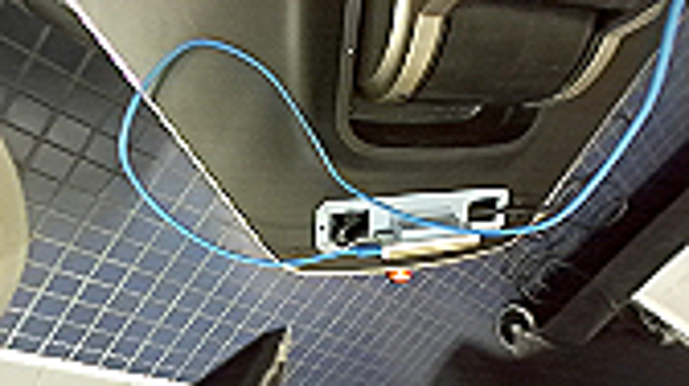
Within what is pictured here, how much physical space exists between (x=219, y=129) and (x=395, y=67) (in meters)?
0.140

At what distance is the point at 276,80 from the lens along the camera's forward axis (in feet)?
0.928

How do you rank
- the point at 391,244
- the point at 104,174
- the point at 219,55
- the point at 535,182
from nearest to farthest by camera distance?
the point at 219,55 → the point at 391,244 → the point at 535,182 → the point at 104,174

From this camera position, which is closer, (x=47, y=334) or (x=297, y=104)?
(x=297, y=104)

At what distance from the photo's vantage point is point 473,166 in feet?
1.238

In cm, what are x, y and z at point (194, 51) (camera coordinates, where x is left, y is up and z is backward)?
(10.2, 10.7, -25.9)

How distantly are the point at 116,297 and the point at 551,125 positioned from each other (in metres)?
0.744

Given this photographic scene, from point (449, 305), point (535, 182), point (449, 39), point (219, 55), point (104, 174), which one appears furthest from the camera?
point (449, 305)

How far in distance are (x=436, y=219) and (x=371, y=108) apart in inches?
5.15

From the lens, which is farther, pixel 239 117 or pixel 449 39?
pixel 239 117

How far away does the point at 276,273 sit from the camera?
2.522 feet

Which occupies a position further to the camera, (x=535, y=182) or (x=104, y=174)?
(x=104, y=174)

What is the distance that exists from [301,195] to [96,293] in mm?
550

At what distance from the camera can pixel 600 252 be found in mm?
1170

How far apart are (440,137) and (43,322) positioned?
2.440 feet

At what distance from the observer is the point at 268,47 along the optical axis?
0.898 feet

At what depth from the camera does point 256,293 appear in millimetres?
778

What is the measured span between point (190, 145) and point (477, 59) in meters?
0.213

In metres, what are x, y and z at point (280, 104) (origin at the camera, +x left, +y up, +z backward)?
(0.046, 0.078, -0.293)

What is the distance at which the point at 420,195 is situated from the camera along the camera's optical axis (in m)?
0.367

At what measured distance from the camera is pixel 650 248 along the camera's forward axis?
0.957 metres

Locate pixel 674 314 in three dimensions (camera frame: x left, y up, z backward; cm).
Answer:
(-84.2, -27.9, -91.4)

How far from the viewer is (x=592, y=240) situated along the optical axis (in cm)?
112.9
